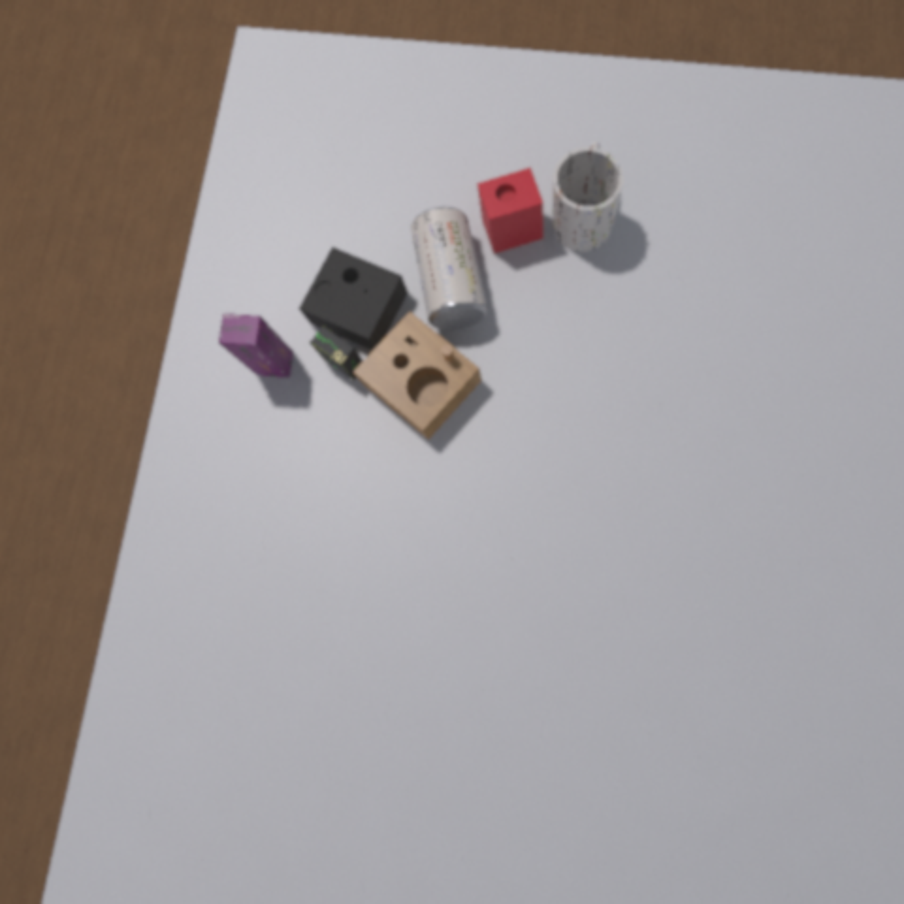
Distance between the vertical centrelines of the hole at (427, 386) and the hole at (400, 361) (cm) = 4.1
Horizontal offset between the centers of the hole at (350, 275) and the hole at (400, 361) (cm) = 11.6
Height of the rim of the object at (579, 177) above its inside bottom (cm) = 9.0
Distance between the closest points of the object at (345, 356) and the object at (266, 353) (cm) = 3.6
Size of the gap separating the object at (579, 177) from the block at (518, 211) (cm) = 1.3
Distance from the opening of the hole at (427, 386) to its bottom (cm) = 2.9
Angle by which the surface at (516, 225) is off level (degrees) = 90
